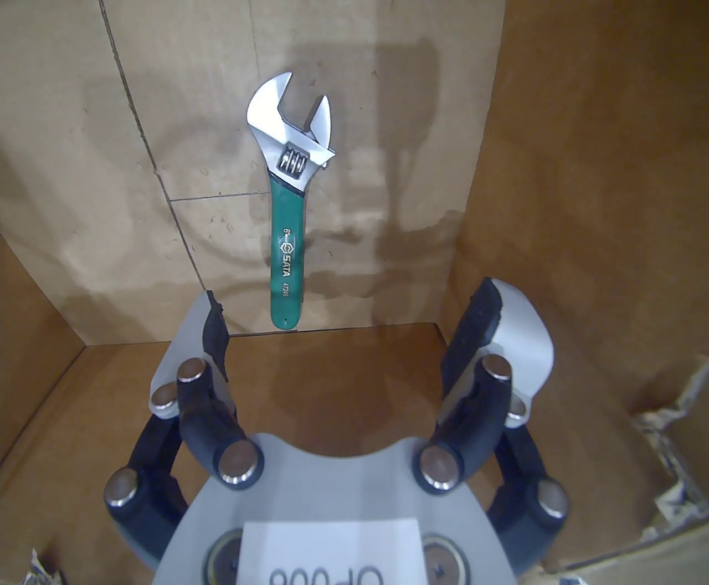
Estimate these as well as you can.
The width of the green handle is 2 cm.
